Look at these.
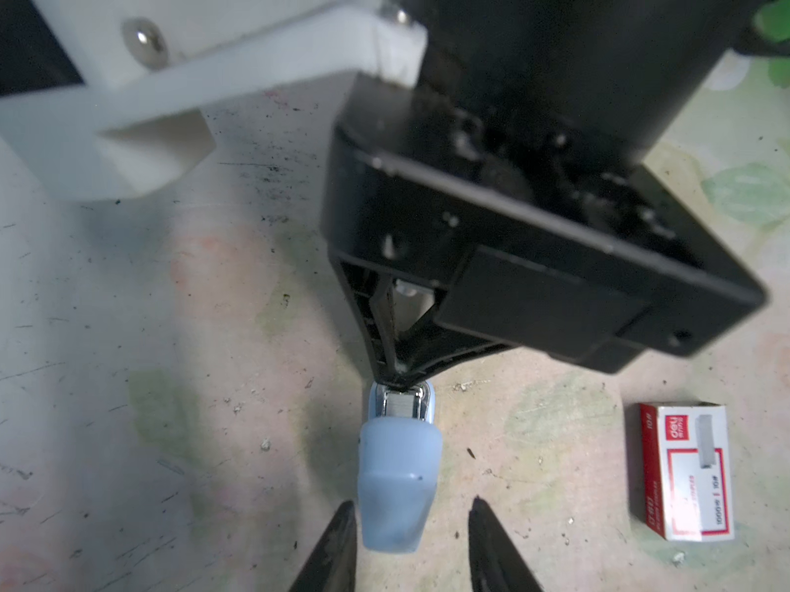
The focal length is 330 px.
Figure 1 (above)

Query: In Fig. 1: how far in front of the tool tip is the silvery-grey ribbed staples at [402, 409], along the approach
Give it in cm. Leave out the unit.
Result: 4.1
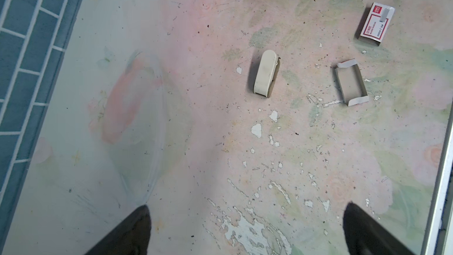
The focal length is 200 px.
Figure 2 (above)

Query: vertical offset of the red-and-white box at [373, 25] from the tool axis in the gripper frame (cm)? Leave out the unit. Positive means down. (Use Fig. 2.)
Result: -4.9
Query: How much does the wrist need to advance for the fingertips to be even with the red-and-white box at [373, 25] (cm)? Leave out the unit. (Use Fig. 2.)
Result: 23.9
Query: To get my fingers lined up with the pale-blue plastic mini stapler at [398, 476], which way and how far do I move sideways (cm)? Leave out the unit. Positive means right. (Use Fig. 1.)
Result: -0.3
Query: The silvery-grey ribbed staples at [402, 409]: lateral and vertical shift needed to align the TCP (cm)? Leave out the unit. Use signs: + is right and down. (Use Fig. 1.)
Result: [-0.2, -0.1]
